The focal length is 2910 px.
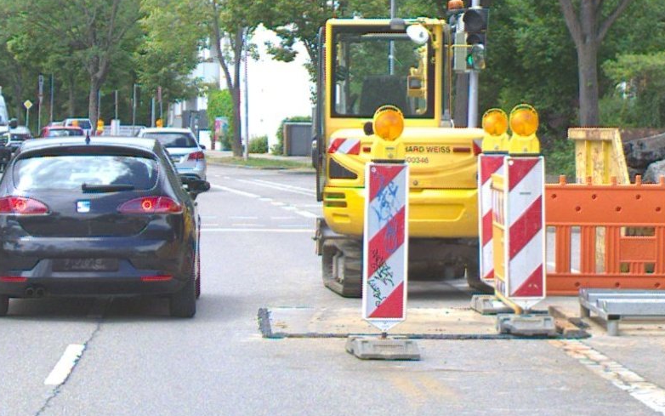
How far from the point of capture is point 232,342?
20765mm

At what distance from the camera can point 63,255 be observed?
22045 mm

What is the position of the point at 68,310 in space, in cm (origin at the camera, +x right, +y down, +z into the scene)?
(-219, 85, 2412)

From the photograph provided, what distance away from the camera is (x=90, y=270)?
22.1m

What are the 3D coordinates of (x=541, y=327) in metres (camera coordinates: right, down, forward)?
(1.50, 0.86, 21.15)

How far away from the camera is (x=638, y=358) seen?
19707 millimetres

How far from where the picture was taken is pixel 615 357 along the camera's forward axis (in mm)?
19839

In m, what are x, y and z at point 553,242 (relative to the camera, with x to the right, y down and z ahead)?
(1.61, 0.25, 21.35)

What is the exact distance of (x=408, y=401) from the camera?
16.5 metres

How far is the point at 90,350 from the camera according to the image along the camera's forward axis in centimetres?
1995

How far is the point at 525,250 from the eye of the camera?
23.3m

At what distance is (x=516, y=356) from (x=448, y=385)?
243 cm

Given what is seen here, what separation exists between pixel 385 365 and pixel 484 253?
317 inches

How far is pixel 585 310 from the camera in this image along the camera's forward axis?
77.2 feet

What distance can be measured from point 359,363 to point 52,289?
3.96 meters
